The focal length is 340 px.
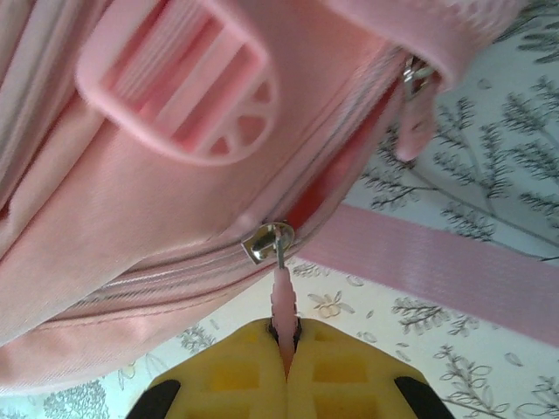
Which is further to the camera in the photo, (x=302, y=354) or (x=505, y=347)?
(x=505, y=347)

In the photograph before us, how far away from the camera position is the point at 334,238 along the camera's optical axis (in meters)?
0.14

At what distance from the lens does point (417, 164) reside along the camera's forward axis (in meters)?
0.13

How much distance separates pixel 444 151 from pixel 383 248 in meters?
0.04

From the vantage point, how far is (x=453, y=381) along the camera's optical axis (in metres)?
0.13

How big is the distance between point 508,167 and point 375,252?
0.184ft

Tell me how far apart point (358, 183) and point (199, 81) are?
0.276ft

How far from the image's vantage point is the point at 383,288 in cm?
13.6

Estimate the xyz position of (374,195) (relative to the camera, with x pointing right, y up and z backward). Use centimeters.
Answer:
(3.7, 0.5, -13.5)

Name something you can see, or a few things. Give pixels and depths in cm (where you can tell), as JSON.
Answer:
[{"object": "pink buckle", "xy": [183, 96], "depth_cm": 7.0}, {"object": "metal slider", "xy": [267, 241], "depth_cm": 9.9}, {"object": "backpack", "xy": [131, 227]}, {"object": "flat strap", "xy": [437, 258], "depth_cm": 12.8}]

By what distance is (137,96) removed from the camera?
2.70 inches

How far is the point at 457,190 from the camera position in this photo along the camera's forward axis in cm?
12.5

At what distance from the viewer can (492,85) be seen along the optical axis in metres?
0.12

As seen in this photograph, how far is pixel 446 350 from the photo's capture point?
0.421 feet

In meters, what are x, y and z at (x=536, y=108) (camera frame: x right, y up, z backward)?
(0.087, 0.034, -0.115)

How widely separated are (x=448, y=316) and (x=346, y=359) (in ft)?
0.25

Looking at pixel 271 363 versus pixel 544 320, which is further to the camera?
pixel 544 320
